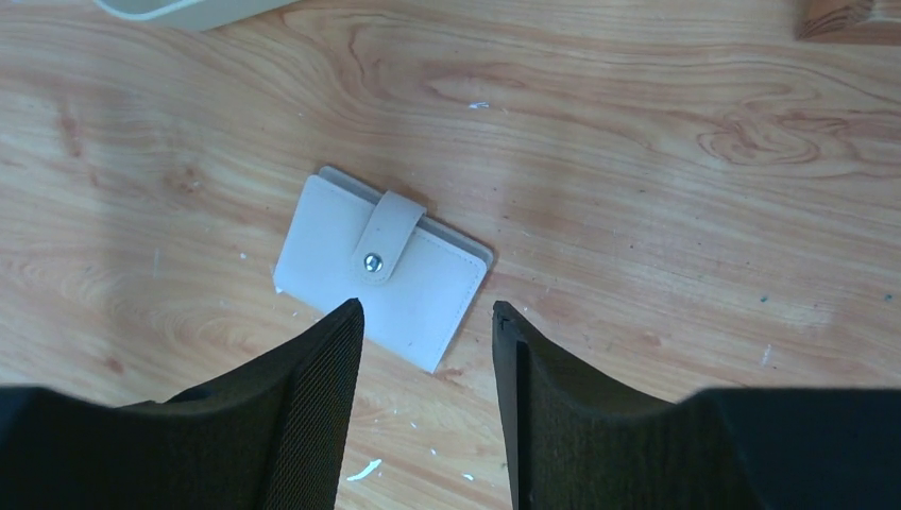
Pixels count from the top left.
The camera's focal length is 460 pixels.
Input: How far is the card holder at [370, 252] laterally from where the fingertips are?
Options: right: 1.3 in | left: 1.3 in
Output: left: 1.3 in
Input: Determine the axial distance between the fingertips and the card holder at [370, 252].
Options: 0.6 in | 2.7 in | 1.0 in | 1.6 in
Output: 2.7 in
